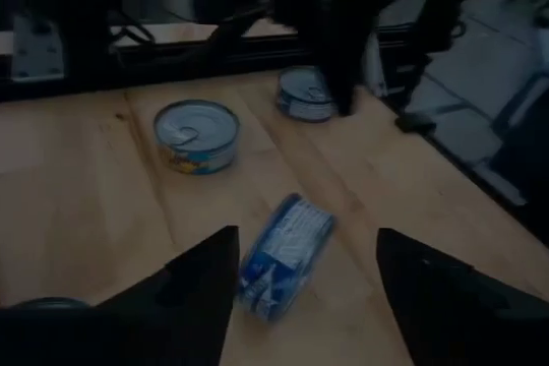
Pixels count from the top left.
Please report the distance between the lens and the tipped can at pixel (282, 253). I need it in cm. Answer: That's 19.3 cm.
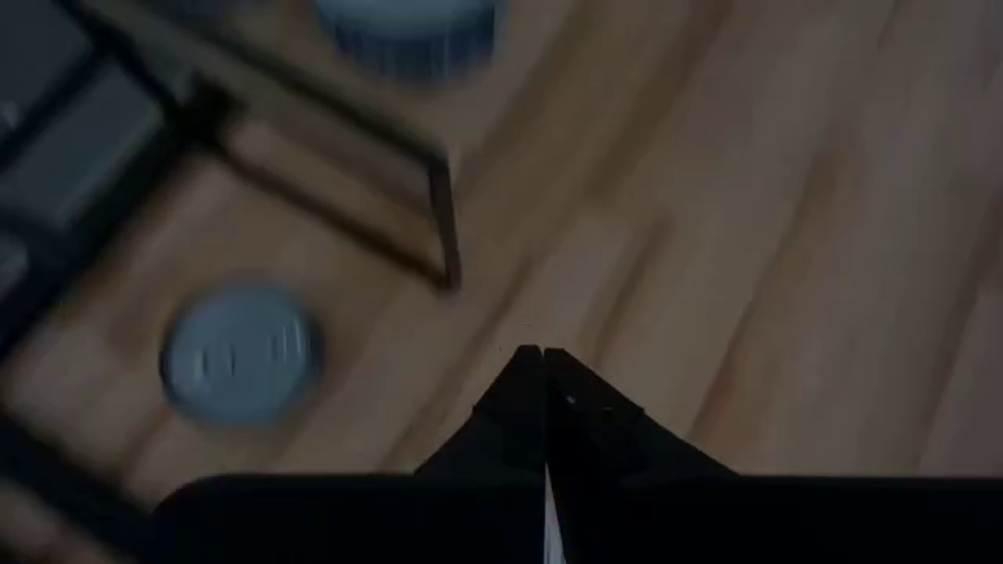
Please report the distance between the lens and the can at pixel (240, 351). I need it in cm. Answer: That's 29.0 cm.
